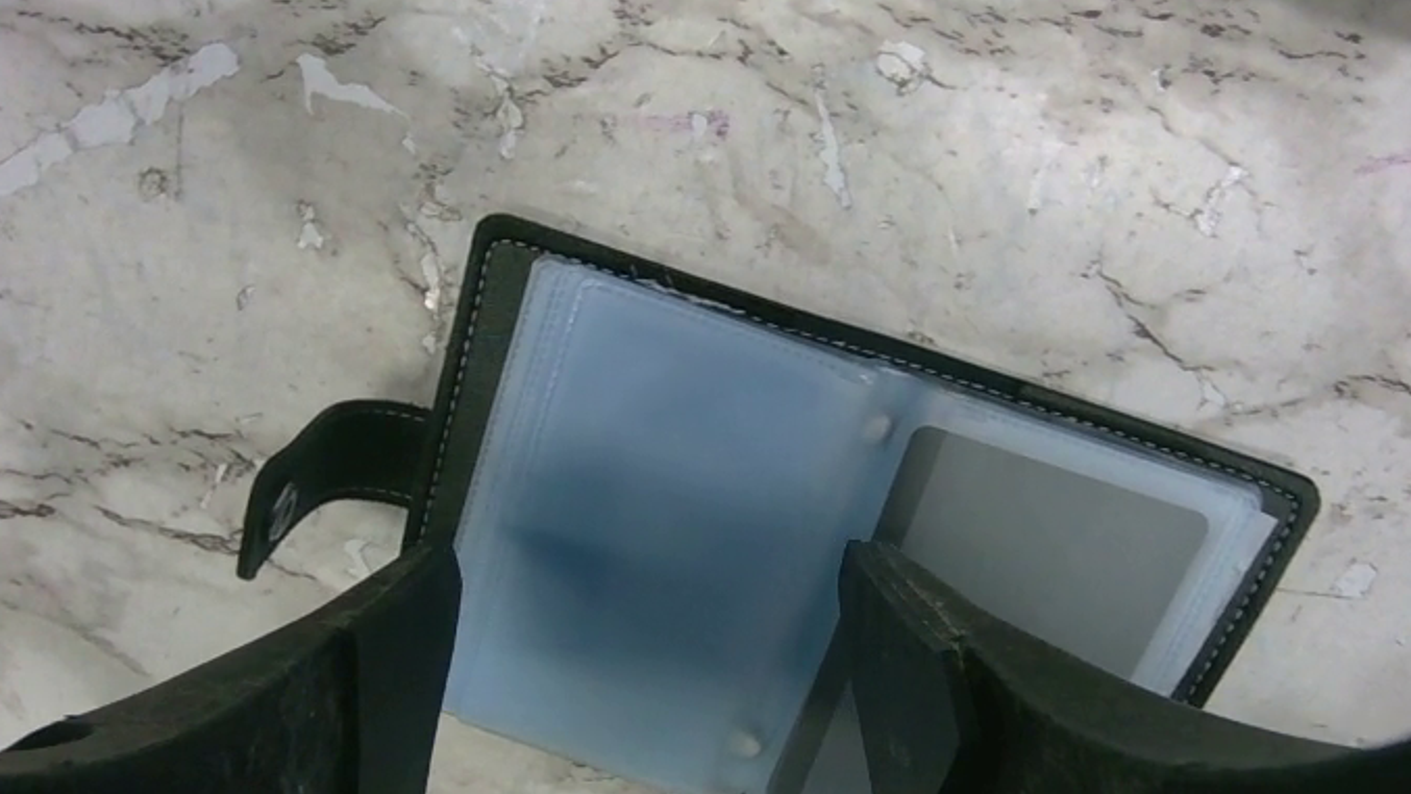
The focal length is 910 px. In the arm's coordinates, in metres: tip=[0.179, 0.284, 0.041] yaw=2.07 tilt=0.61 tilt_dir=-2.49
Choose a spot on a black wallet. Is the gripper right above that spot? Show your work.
Black wallet: at (676, 432)
Where the gripper would land: (664, 524)
Error right in the picture ~ 0.003 m
Error up in the picture ~ 0.018 m
Picture right, in the arm's axes = (cos(yaw), sin(yaw)) = (cos(2.07), sin(2.07)) = (-0.479, 0.878)
Picture up, in the arm's axes = (-sin(yaw), cos(yaw)) = (-0.878, -0.479)
Move = error right * picture right + error up * picture up = 0.003 * (-0.479, 0.878) + 0.018 * (-0.878, -0.479) = (-0.017, -0.006) m
Goal = tip + move = (0.179, 0.284) + (-0.017, -0.006) = (0.162, 0.278) m
Length of the move = sqrt((-0.017)**2 + (-0.006)**2) = 0.018 m
Lined up (within 0.02 m)? 0.018 < 0.02, so yes
